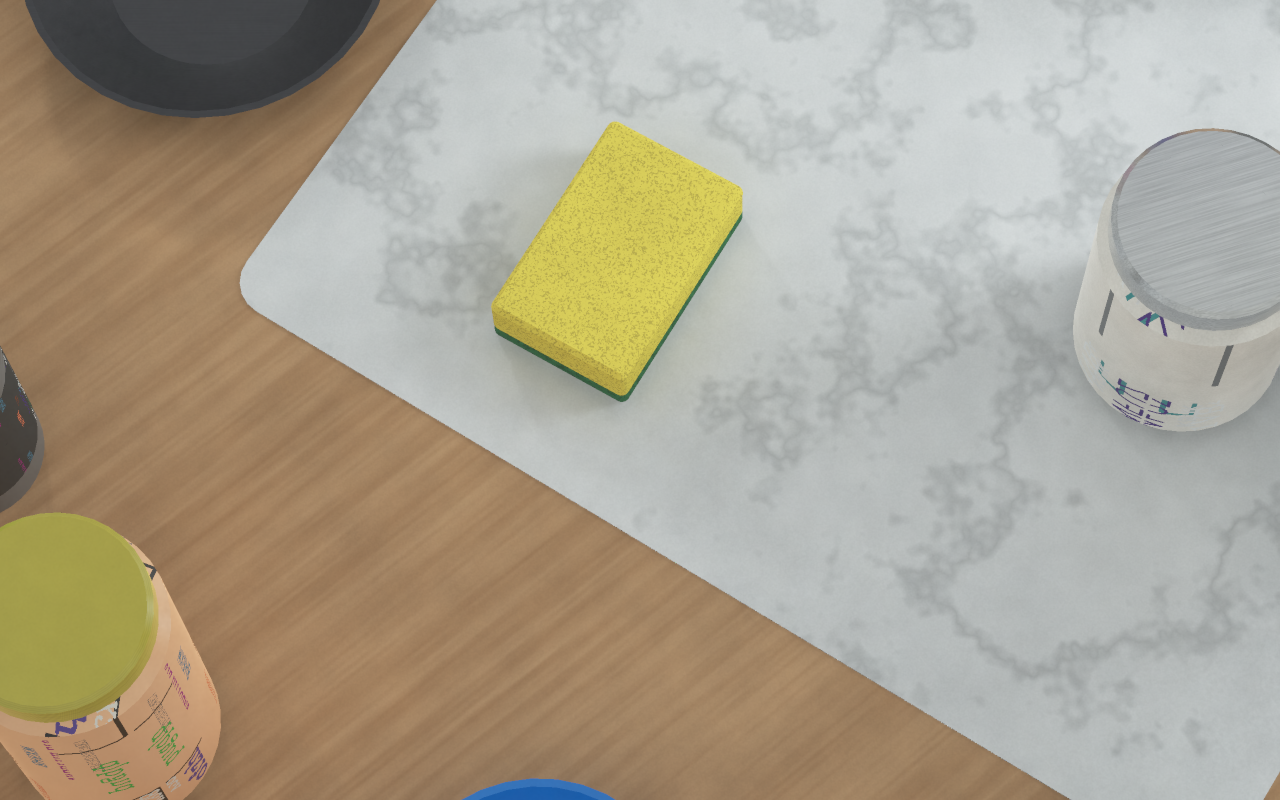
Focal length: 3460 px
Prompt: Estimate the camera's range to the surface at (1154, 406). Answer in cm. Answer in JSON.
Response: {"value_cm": 130}

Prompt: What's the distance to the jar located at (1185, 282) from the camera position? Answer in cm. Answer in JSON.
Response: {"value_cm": 122}

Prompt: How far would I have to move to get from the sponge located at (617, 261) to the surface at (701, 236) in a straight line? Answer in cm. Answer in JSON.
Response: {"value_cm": 3}

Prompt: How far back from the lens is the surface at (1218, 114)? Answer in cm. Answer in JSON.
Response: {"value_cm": 137}

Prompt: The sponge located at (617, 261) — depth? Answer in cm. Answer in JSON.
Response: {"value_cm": 132}

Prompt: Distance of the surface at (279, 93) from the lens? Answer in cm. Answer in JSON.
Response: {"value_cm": 136}

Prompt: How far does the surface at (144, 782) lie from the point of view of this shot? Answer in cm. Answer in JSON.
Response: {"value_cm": 123}

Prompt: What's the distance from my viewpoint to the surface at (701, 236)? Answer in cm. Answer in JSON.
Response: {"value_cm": 133}

